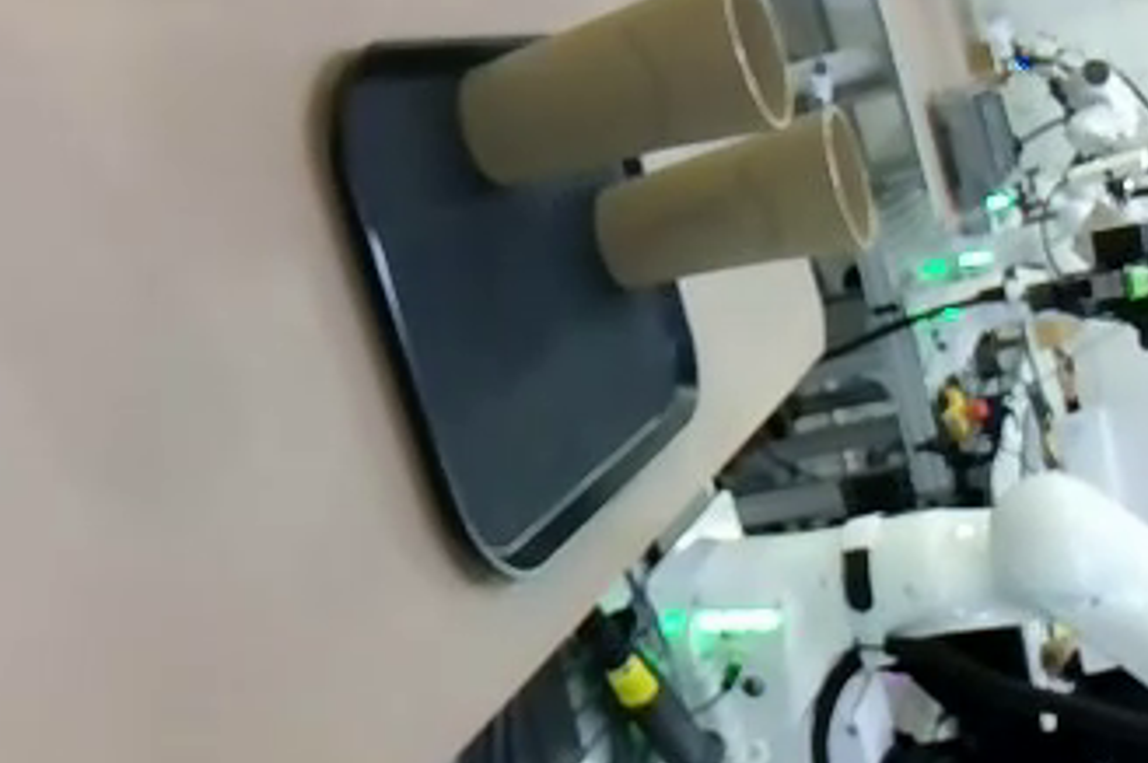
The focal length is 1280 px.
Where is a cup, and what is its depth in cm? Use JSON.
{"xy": [684, 68], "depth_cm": 59.3}
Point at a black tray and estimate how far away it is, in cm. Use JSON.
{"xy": [544, 376], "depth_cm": 68.1}
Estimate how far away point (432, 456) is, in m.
0.565
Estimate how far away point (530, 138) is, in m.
0.640
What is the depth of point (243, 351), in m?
0.466
